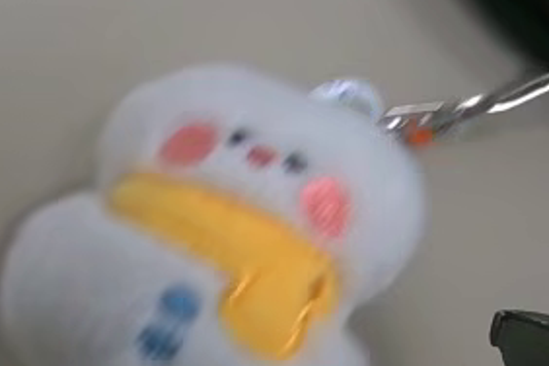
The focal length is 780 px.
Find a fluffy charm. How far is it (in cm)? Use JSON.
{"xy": [180, 296], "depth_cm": 10.8}
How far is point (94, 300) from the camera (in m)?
0.11
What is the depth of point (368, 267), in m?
0.12
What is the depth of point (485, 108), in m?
0.16
